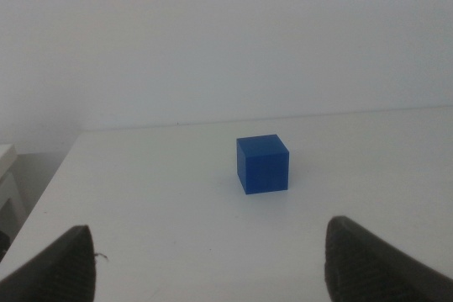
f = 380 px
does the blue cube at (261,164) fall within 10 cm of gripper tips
No
